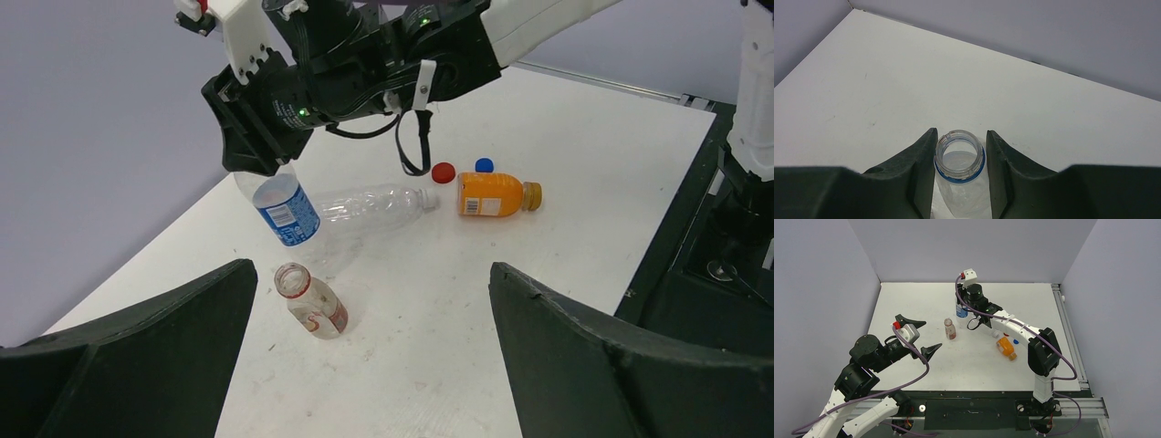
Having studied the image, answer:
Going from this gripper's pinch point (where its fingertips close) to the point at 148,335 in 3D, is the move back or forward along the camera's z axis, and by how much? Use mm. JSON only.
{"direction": "back", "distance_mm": 66}

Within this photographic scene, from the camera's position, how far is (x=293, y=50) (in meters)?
0.28

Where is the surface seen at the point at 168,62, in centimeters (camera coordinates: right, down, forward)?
(-34.5, -25.7, 62.3)

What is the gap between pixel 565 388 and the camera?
87 mm

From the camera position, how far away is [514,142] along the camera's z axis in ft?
2.25

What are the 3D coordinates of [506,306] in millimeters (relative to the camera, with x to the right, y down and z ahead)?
(40, 27, 129)

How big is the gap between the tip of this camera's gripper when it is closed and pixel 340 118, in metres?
0.20

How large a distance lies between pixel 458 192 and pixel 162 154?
1.663ft

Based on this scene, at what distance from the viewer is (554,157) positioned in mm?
650

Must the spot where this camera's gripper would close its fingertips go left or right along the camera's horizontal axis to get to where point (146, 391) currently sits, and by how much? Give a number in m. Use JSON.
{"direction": "left", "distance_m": 0.046}

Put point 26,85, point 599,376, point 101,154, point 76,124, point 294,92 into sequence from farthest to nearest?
point 101,154, point 76,124, point 26,85, point 294,92, point 599,376

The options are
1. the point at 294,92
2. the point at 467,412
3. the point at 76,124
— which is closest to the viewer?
the point at 294,92

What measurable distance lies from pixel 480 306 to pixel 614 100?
468 millimetres

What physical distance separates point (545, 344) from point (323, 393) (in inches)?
18.05

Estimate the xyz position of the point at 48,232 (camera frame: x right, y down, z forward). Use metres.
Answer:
(-0.511, 0.013, 0.593)

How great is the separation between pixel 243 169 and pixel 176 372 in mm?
339

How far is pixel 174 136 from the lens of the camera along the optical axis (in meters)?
0.68

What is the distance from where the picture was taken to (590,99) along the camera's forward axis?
711mm

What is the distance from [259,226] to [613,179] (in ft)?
1.91

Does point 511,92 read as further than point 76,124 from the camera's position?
Yes

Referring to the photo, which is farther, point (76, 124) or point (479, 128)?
point (479, 128)

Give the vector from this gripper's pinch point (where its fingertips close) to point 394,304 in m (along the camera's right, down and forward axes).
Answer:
(0.018, 0.097, 0.404)

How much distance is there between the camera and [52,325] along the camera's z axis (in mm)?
671

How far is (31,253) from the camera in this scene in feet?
1.93

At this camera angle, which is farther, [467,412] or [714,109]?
[714,109]

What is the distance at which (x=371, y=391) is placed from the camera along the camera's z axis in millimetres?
489

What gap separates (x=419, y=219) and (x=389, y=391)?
0.868 ft
